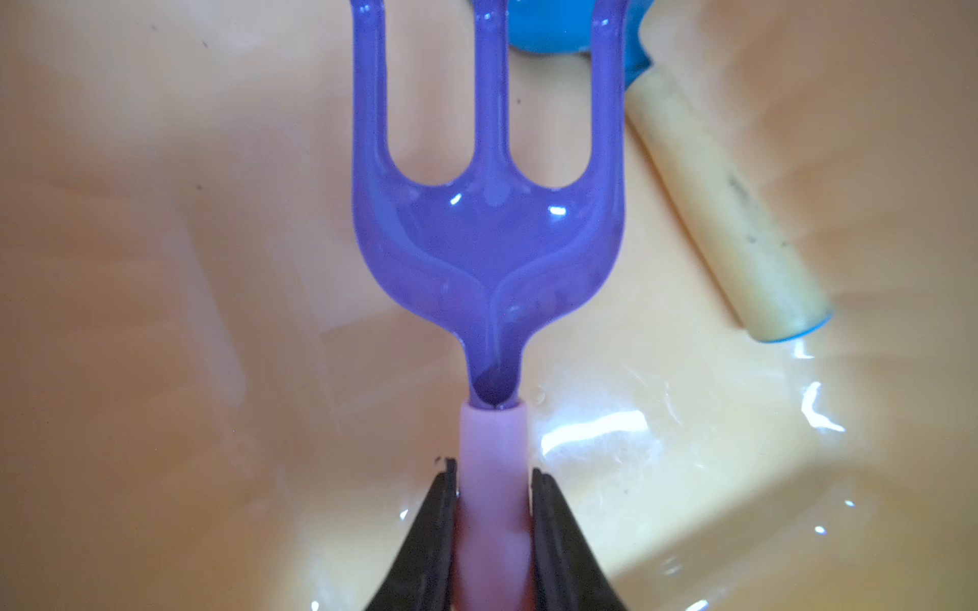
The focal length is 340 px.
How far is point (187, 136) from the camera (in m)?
0.126
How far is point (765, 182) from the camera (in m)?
0.128
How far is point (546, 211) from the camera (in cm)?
9.1
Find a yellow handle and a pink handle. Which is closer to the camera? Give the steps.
Yellow handle: at (776, 296), depth ≈ 11.4 cm
Pink handle: at (494, 567), depth ≈ 7.7 cm
Comparison: 7.7 < 11.4
Closer to the camera: pink handle
